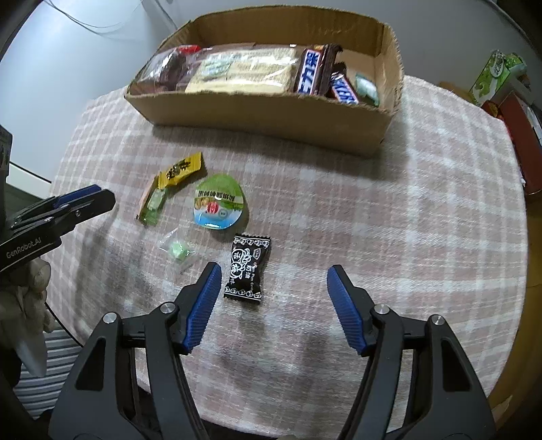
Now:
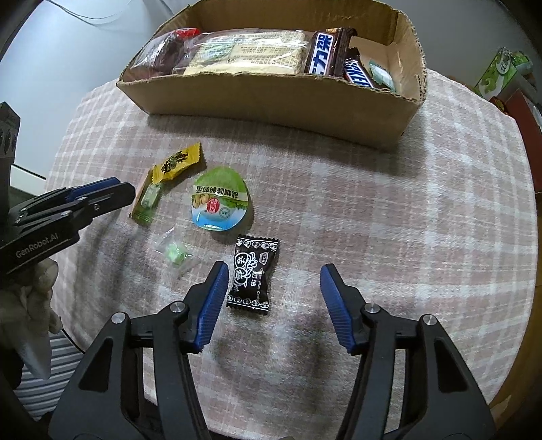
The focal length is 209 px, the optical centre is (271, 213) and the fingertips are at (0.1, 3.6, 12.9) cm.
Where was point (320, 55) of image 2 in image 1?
[308, 71]
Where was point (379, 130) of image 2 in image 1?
[360, 139]
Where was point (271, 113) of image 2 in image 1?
[263, 126]
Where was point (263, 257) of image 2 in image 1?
[257, 252]
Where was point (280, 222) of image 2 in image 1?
[272, 222]
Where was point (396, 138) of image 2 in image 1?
[377, 146]
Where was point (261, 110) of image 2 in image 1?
[254, 124]
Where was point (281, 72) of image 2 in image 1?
[271, 91]
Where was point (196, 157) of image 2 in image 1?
[198, 165]
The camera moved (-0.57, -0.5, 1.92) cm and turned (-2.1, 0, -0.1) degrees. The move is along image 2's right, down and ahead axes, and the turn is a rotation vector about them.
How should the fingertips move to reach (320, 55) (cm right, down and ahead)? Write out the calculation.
In image 1: (308, 71)
Lens distortion: too large to triangulate
Depth by eye ≈ 12.2 cm
Right of the camera ≈ 3.7 cm
Down from the camera ≈ -12.1 cm
From the fingertips = (right, down, depth) − fingertips = (3.7, -12.1, 12.2) − (0.1, 3.6, 12.9) = (3.6, -15.7, -0.7) cm
Between the fingers? no
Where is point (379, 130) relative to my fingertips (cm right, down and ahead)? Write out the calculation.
In image 1: (360, 139)
Lens distortion: too large to triangulate
Depth by eye ≈ 11.5 cm
Right of the camera ≈ 7.0 cm
Down from the camera ≈ -5.4 cm
From the fingertips = (right, down, depth) − fingertips = (7.0, -5.4, 11.5) − (0.1, 3.6, 12.9) = (6.9, -9.0, -1.4) cm
Between the fingers? no
